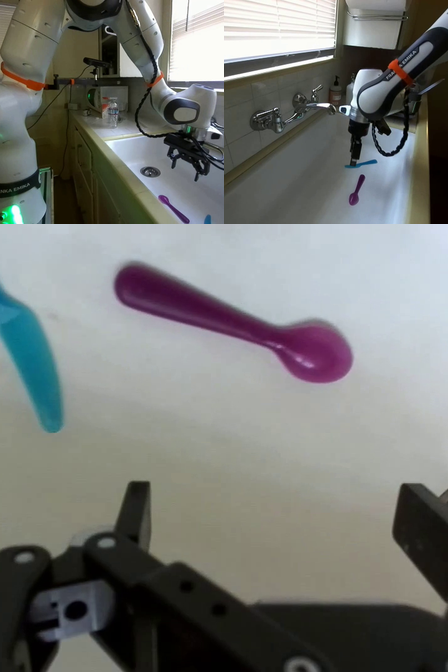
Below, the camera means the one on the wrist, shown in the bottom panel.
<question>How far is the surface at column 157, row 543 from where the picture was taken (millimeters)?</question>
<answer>327 millimetres.</answer>
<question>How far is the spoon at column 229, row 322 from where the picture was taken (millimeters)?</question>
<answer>275 millimetres.</answer>
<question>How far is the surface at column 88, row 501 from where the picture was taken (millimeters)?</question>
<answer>302 millimetres.</answer>
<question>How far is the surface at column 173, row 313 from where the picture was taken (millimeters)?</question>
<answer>265 millimetres.</answer>
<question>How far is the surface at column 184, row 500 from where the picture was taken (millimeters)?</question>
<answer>318 millimetres.</answer>
